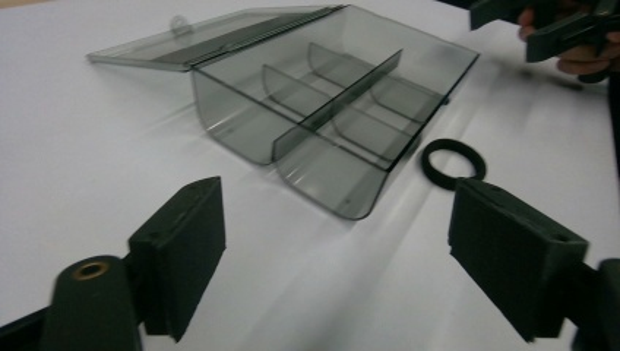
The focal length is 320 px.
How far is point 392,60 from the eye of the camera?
270mm

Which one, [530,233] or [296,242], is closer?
[530,233]

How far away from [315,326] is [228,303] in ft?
0.124

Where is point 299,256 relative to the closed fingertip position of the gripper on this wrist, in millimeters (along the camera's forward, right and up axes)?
(41, -15, -32)

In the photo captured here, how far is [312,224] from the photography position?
0.169 m

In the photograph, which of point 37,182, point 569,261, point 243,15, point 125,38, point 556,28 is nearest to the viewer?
point 569,261

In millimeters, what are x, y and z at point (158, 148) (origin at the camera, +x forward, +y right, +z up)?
(192, -92, 17)

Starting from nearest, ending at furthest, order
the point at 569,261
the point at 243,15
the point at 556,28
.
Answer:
the point at 569,261 < the point at 556,28 < the point at 243,15

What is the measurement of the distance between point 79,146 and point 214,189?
14.9 cm

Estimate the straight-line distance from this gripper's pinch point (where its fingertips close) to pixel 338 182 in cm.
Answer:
4.4

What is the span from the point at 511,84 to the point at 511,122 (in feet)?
0.265

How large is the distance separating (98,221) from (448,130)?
0.238 meters

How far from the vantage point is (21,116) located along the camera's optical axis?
0.195 m

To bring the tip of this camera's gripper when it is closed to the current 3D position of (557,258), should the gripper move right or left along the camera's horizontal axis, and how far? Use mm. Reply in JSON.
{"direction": "right", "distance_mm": 39}

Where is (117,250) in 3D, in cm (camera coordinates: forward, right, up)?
(14.4, -8.8, -3.4)

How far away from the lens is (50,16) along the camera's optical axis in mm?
291

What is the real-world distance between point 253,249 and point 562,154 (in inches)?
9.85

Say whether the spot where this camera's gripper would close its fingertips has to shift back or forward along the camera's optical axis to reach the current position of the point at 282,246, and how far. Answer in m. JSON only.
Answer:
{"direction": "forward", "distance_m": 0.044}

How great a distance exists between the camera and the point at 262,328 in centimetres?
13.0

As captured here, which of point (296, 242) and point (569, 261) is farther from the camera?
point (296, 242)

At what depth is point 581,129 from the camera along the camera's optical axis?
28.0 centimetres

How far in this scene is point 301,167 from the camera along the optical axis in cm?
16.8

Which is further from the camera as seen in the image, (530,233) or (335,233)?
(335,233)

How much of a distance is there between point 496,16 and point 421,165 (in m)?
0.211

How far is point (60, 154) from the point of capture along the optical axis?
179 mm

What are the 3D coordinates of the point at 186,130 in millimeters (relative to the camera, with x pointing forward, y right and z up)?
(206, -81, 29)

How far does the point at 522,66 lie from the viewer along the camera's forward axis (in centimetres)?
36.3
